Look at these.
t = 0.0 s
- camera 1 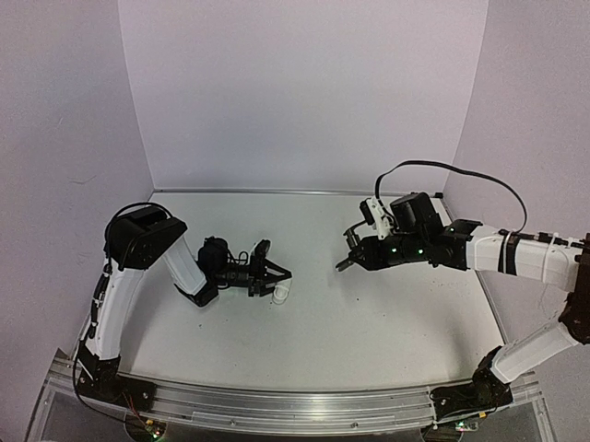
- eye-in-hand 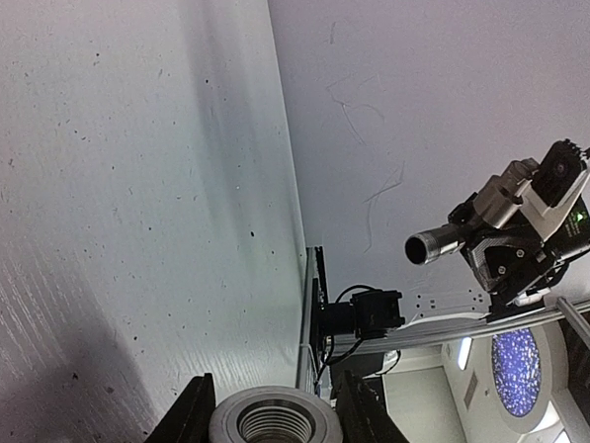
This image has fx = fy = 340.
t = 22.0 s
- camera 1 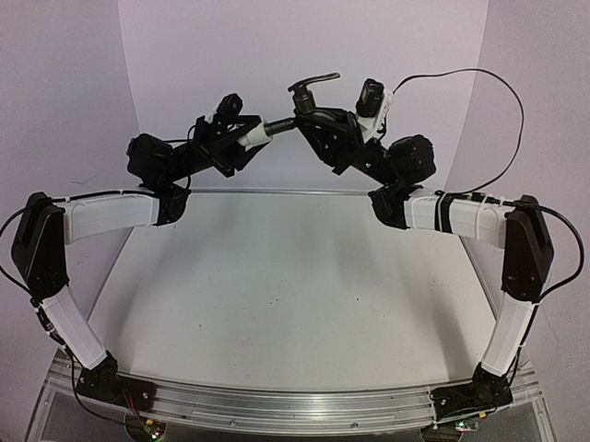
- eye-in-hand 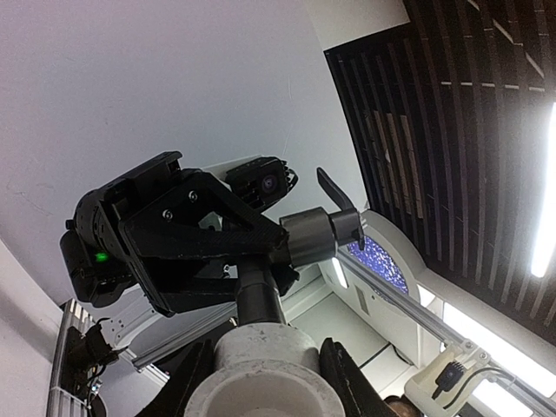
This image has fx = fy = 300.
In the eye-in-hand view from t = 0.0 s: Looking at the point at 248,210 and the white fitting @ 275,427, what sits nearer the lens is the white fitting @ 275,427.
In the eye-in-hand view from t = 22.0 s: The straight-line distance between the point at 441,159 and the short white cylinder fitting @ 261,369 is 87.5 inches.
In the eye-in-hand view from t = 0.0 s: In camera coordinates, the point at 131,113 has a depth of 4.2 inches.
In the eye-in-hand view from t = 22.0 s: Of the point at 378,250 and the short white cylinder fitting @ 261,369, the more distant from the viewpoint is the point at 378,250.
